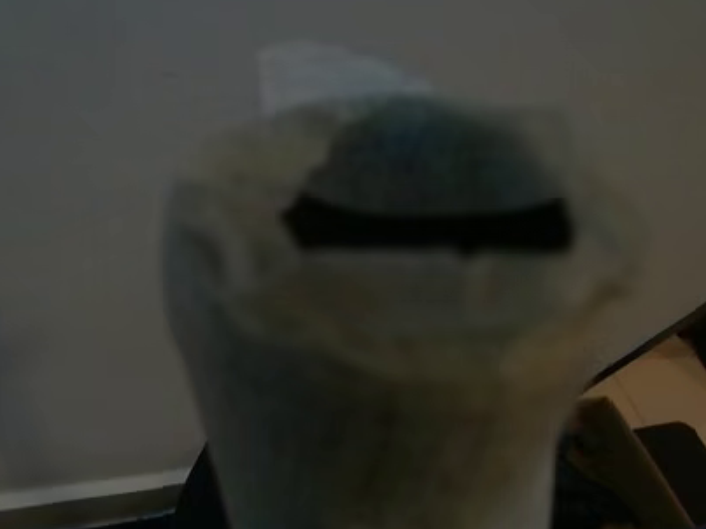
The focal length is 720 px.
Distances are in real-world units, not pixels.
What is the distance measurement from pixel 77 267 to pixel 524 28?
30.0 centimetres

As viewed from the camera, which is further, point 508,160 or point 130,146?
point 130,146

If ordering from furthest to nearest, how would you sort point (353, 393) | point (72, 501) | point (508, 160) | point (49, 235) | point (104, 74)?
point (72, 501) → point (49, 235) → point (104, 74) → point (508, 160) → point (353, 393)

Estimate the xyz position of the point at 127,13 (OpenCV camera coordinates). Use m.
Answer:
(-0.101, -0.113, 0.313)

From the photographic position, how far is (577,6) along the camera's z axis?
41.3 centimetres

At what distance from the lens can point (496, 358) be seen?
81 millimetres

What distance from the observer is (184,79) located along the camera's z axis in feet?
1.16

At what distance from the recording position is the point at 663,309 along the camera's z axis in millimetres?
922

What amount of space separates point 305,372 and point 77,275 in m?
0.40

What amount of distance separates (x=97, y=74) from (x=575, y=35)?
27.4 centimetres

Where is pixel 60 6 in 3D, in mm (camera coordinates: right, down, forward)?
(-126, -112, 298)

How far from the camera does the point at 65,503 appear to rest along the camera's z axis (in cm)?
75.1

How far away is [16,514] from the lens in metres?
0.73

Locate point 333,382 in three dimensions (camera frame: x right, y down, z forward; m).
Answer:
(-0.002, 0.013, 0.080)

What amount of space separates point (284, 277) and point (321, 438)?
0.062ft

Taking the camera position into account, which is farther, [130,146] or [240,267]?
[130,146]

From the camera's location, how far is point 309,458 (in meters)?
0.08

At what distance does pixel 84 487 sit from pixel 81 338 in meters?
0.34

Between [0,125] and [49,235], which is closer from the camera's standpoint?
[0,125]

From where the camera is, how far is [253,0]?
33.3 cm

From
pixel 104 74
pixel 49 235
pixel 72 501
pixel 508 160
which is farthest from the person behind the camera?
pixel 72 501

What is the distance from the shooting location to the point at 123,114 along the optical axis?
14.05 inches
